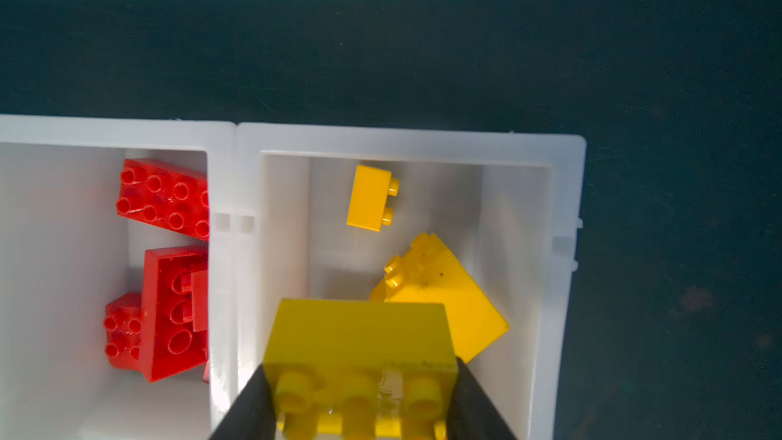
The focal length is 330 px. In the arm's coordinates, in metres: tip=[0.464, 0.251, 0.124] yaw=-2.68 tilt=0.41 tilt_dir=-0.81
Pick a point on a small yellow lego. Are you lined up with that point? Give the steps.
Small yellow lego: pixel (373, 183)
Where the gripper would land: (347, 383)
Error right in the picture ≈ 0.004 m
Error up in the picture ≈ 0.051 m
Picture right, in the arm's axes = (cos(yaw), sin(yaw)) = (cos(-2.68), sin(-2.68)) = (-0.895, -0.445)
Picture up, in the arm's axes = (-sin(yaw), cos(yaw)) = (0.445, -0.895)
Move = error right · picture right + error up · picture up = 0.004 · (-0.895, -0.445) + 0.051 · (0.445, -0.895) = (0.019, -0.047) m
Goal = tip + move = (0.464, 0.251) + (0.019, -0.047) = (0.483, 0.204) m
Length of the move = √(0.019² + (-0.047)²) = 0.051 m
Lined up (within 0.02 m)? 0.051 ≥ 0.02, so no
